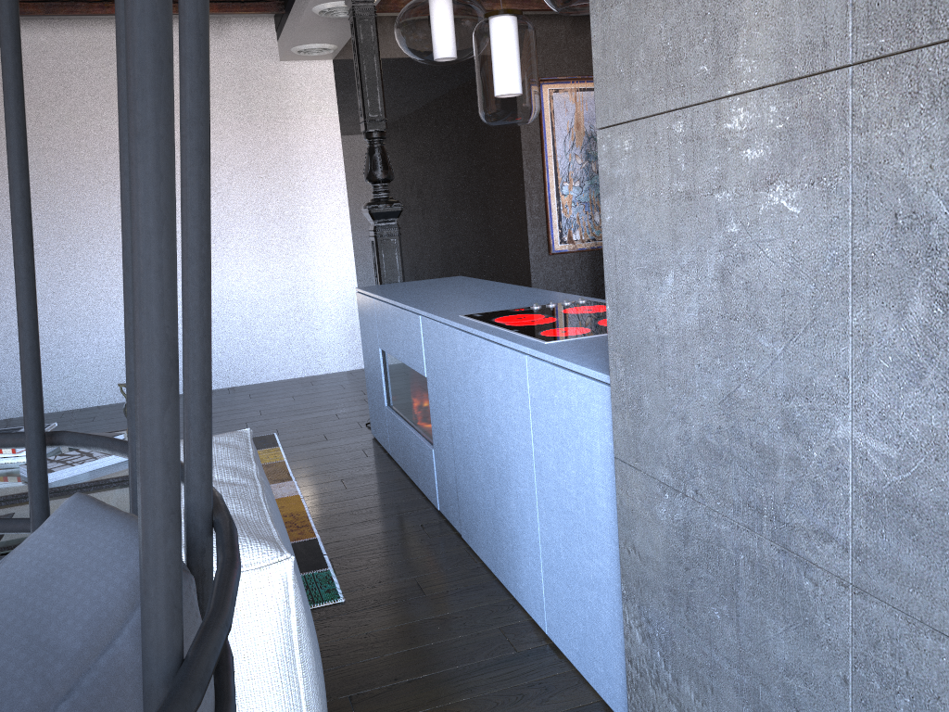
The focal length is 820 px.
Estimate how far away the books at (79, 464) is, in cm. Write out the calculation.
Edges: (22, 482), (116, 455)
Physical span ≈ 35.5 cm
Span in the image = √((116 - 22)² + (482 - 455)²) = 98 px
Distance from the camera = focal length × physical span / span in the image = 820 × 35.5 / 98 = 297.0 cm
